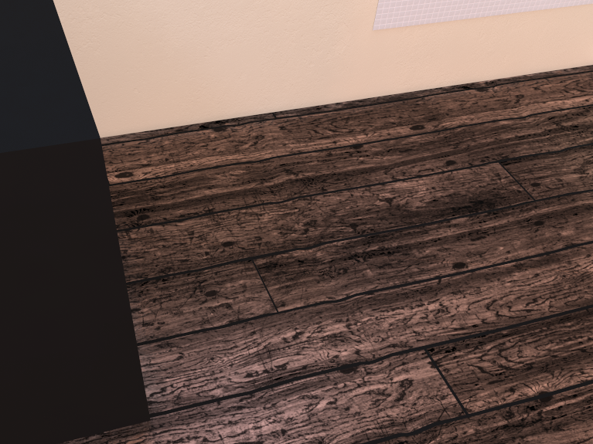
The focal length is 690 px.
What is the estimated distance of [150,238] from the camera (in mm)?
1869

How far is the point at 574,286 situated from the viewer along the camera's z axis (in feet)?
6.14

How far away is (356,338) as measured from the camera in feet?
5.50

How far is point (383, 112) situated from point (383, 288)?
33.0 inches

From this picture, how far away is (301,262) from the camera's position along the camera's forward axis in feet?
6.08

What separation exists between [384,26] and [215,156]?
0.70 m

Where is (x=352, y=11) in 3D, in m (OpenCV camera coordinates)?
(0.17, -0.65, 2.21)

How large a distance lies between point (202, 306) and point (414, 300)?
1.80 ft

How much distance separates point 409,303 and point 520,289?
31 centimetres

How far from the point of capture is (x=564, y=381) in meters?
1.64

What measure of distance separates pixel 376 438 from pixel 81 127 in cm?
97

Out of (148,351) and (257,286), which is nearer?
(148,351)

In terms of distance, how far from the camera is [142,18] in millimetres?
1965

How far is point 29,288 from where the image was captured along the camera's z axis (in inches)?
39.7

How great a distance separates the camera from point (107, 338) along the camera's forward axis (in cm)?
117

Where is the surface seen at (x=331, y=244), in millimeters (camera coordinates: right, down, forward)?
(96, 63, 1914)

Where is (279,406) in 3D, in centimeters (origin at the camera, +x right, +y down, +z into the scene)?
(-4, 42, 152)

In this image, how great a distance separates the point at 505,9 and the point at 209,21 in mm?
1041

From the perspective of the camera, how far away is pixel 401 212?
204 centimetres

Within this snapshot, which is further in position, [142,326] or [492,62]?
[492,62]

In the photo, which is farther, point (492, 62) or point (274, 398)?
point (492, 62)

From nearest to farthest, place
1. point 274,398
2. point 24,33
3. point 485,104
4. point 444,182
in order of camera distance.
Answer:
point 24,33, point 274,398, point 444,182, point 485,104

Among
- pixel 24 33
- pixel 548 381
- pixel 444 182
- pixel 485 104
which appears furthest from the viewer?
pixel 485 104
